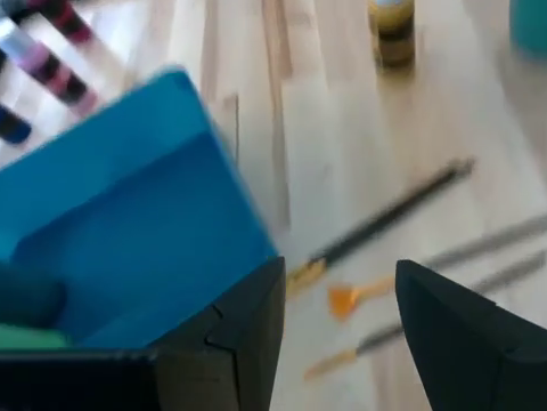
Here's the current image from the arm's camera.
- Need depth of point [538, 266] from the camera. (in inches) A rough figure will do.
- 8 in
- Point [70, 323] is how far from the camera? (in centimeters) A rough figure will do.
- 32 cm
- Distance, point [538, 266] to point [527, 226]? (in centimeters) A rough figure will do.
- 3 cm
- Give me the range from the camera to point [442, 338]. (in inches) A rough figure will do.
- 3 in
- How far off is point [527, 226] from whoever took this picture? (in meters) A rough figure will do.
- 0.22 m
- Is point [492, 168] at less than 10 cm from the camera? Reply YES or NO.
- NO
